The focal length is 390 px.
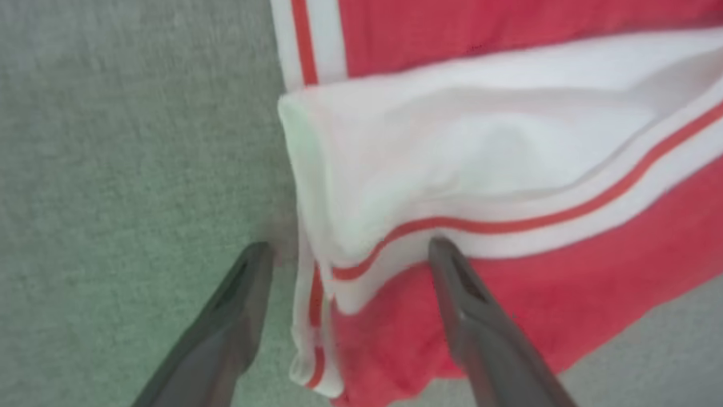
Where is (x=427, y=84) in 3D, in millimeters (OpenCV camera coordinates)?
(17, -30, 98)

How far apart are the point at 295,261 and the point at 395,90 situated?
0.183ft

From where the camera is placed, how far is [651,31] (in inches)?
4.16

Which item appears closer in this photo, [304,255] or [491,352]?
[491,352]

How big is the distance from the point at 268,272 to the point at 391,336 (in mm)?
42

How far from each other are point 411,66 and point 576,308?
9.3 cm

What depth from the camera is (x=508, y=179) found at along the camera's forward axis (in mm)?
108

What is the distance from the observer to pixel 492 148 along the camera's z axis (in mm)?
104

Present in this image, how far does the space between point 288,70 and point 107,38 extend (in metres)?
0.042

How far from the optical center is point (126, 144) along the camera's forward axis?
9.7cm

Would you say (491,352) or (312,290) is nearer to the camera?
(491,352)

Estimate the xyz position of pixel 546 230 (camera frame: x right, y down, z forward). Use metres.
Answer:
(0.054, 0.008, 0.115)

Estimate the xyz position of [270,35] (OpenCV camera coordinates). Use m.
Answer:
(-0.023, -0.042, 0.095)

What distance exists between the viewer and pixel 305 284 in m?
0.115

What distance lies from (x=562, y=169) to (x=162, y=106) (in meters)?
0.108

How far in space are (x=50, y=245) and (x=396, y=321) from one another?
0.095 m

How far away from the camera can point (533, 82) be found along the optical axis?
10.3 cm

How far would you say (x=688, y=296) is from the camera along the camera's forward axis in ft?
0.502

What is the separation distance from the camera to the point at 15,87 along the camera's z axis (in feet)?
0.287

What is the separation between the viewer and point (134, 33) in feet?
0.291
